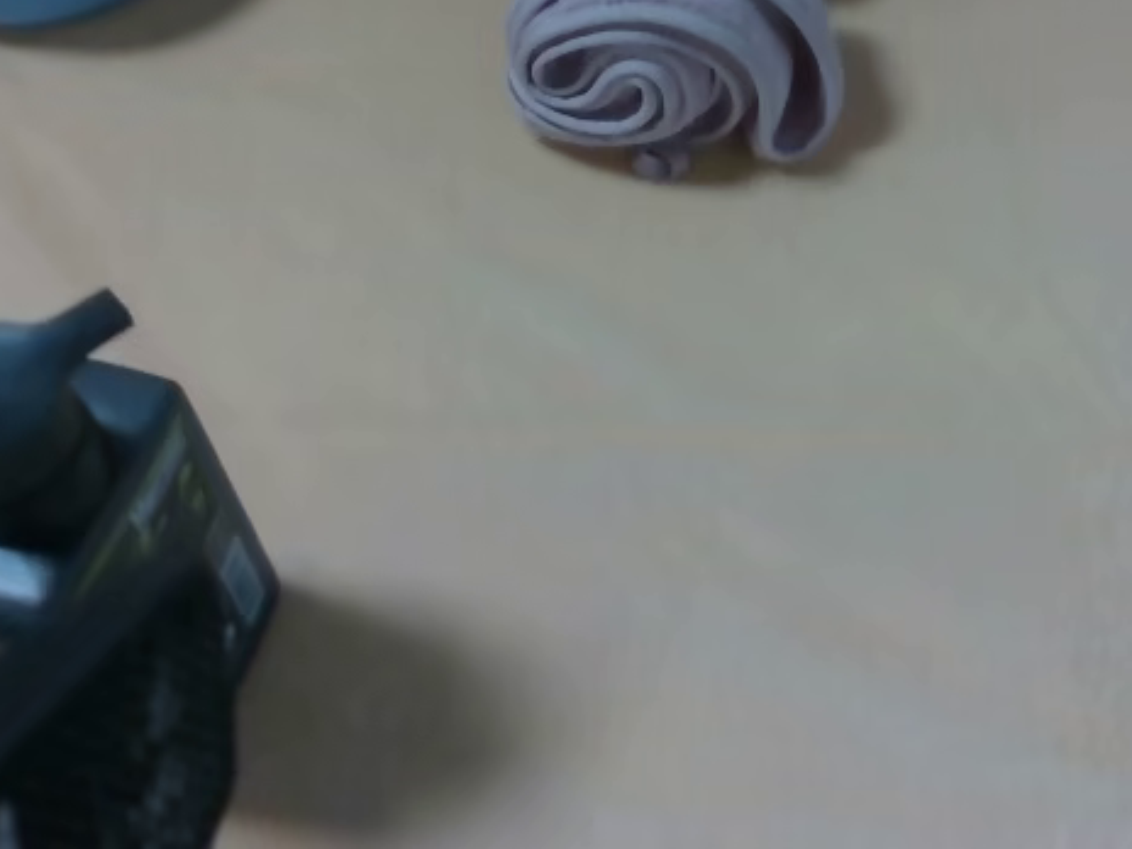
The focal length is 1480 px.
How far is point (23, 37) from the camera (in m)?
0.536
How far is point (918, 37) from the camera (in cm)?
55.5
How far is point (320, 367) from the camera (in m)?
0.456
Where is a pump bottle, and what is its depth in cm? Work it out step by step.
Location: (91, 496)
Endpoints: (50, 318), (50, 552)
Size in the image = 552 - 318 = 234 px
True size ≈ 4.8 cm
Depth = focal length · true size / size in the image = 1480 · 4.8 / 234 = 30.4 cm
